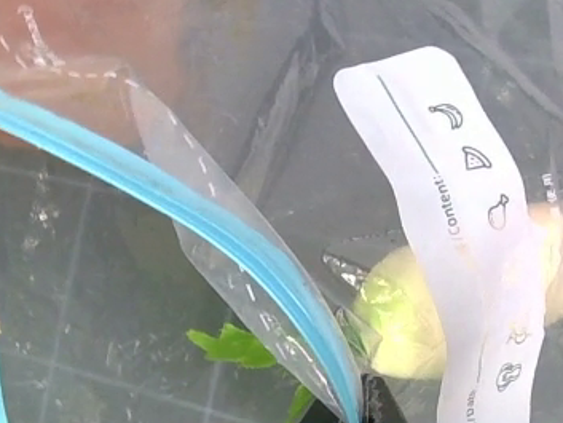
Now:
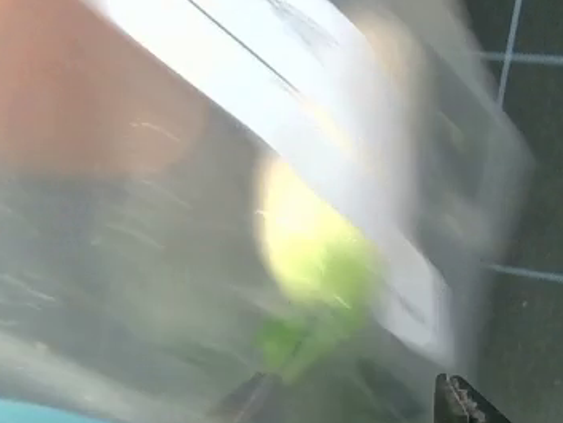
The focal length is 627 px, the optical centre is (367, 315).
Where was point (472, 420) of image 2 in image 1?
on the gripper
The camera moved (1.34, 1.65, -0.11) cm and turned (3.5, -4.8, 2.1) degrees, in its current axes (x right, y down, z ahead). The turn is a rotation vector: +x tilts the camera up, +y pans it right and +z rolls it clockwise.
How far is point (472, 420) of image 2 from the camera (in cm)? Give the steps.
Same point in image 1: it moves with the camera, so can't triangulate
Estimated depth ≈ 11.1 cm
